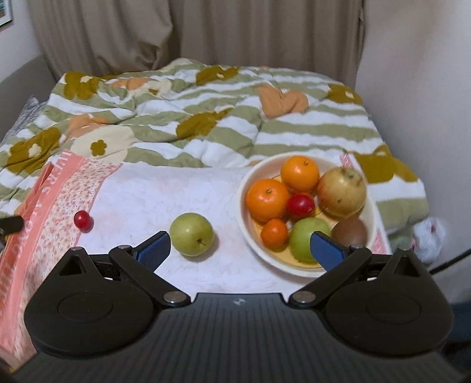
dist the small red fruit at [81, 220] to the loose green apple at [191, 234] (meters): 0.196
width (the loose green apple) (meters): 0.055
farther of the loose green apple and the white cloth: white cloth
camera depth of the cream bowl (meters): 0.276
